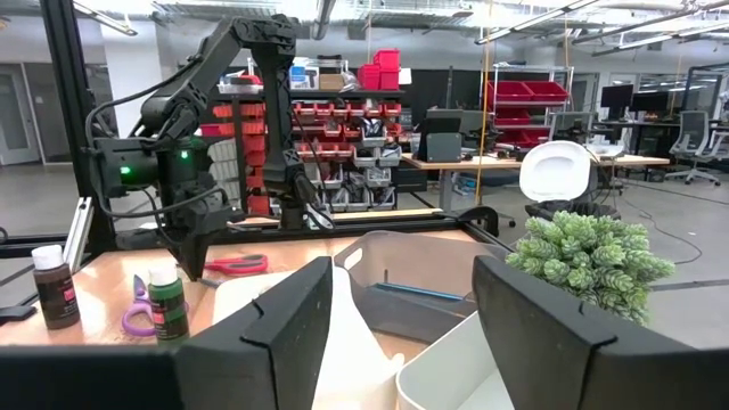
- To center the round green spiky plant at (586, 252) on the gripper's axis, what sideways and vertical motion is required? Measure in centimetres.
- right 21.3 centimetres; down 11.7 centimetres
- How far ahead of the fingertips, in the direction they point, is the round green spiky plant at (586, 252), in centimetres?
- 23.5 centimetres
